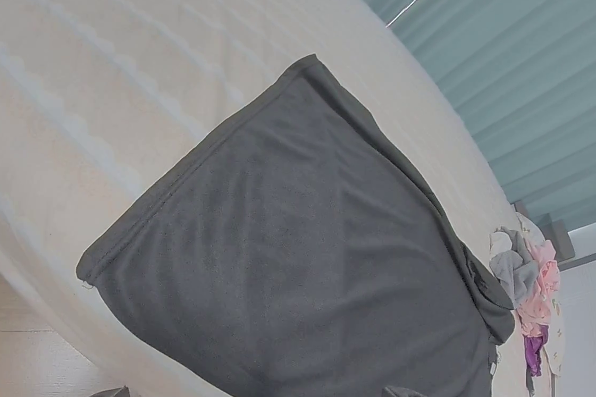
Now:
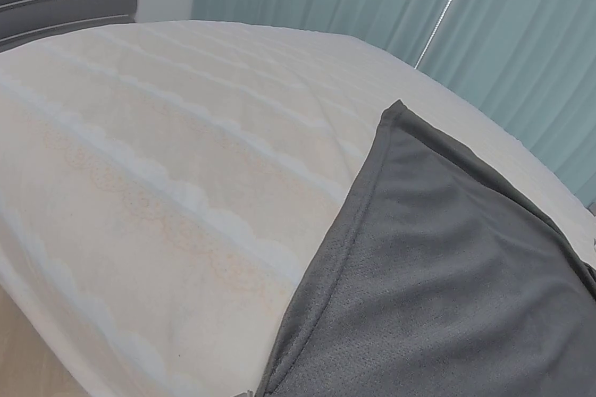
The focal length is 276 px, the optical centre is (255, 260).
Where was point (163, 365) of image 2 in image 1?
[40, 240]
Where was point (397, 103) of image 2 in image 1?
[311, 56]
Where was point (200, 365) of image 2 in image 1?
[61, 241]
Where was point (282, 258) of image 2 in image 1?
[130, 177]
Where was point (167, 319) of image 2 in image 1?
[45, 210]
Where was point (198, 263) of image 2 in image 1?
[70, 175]
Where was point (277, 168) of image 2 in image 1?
[153, 106]
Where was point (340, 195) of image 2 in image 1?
[200, 134]
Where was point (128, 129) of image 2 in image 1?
[42, 63]
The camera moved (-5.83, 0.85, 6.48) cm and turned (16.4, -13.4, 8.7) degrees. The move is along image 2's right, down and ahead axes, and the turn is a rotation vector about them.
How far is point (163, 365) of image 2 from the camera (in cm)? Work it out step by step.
Match in image 1: (40, 240)
Lens distortion: too large to triangulate
Depth by eye: about 10.7 cm
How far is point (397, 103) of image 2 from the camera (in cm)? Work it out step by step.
Match in image 1: (311, 56)
Lens distortion: too large to triangulate
Depth by eye: about 30.0 cm
